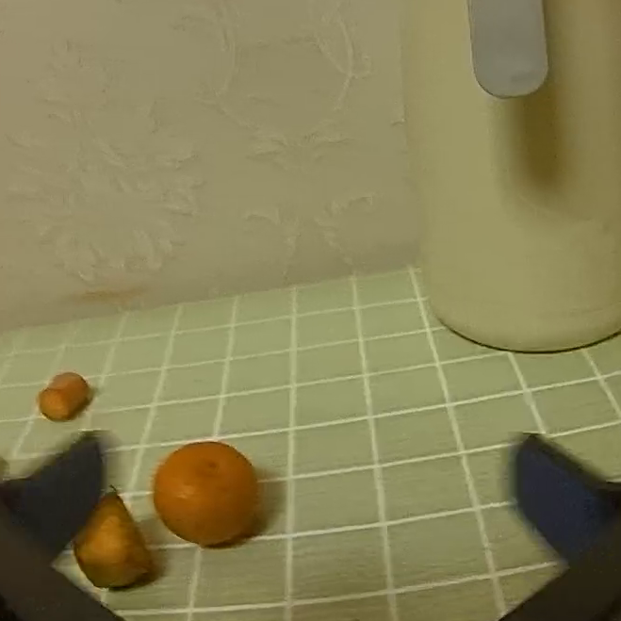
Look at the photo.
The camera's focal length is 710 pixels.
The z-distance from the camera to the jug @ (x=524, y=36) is 9 inches.
